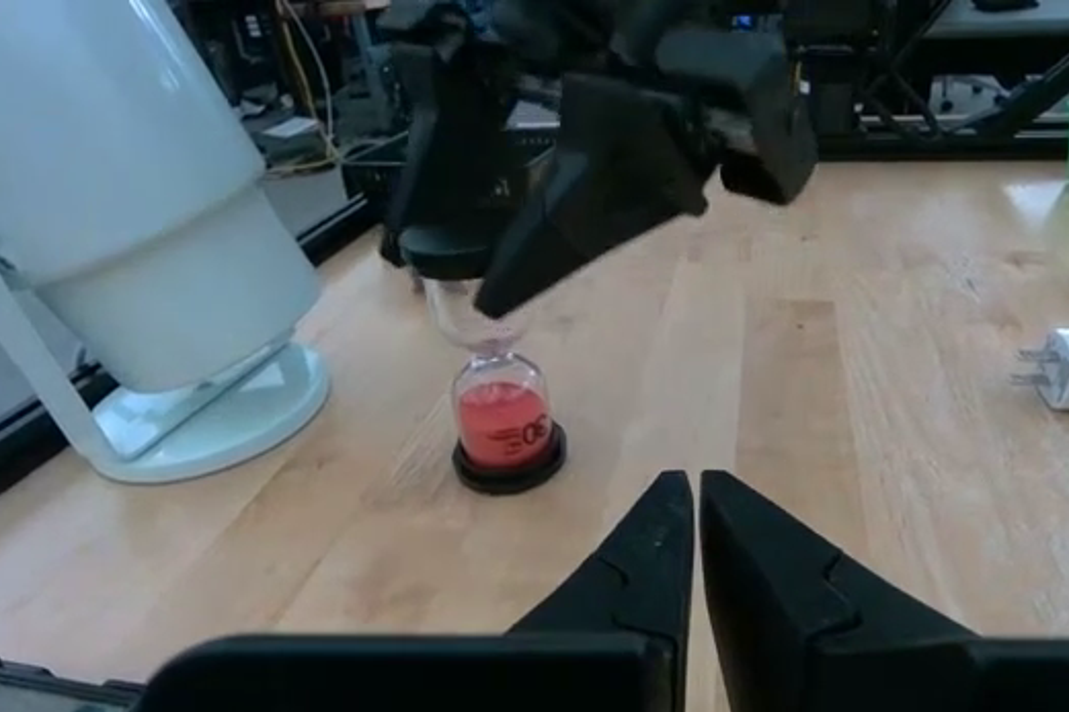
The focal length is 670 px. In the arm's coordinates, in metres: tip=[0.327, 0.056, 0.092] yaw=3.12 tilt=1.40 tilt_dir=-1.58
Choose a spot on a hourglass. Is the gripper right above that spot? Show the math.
Hourglass: at (507, 403)
Where the gripper would land: below the picture
Offset right in the picture ~ -0.059 m
Offset up in the picture ~ 0.124 m
Picture right, in the arm's axes = (cos(yaw), sin(yaw)) = (cos(3.12), sin(3.12)) = (-1.000, 0.022)
Picture up, in the arm's axes = (-sin(yaw), cos(yaw)) = (-0.022, -1.000)
Move = offset right * picture right + offset up * picture up = -0.059 * (-1.000, 0.022) + 0.124 * (-0.022, -1.000) = (0.056, -0.125) m
New position = tip + move = (0.327, 0.056) + (0.056, -0.125) = (0.383, -0.069) m
Length of the move = sqrt(0.056**2 + (-0.125)**2) = 0.137 m
Lined up (within 0.02 m)? 0.137 >= 0.02, so no
